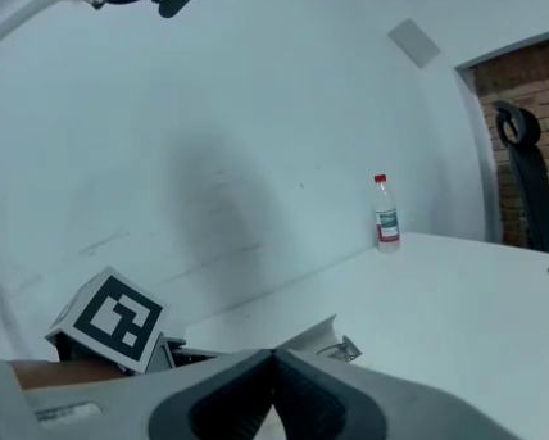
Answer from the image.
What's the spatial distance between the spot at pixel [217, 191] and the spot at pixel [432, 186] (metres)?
about 0.89 metres
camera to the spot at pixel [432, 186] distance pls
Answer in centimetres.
about 74 centimetres
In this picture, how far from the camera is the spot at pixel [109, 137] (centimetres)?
about 41 centimetres
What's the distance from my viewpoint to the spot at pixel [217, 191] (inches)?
about 19 inches
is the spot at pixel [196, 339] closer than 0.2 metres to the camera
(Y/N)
N
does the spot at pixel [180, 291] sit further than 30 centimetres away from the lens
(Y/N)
Y
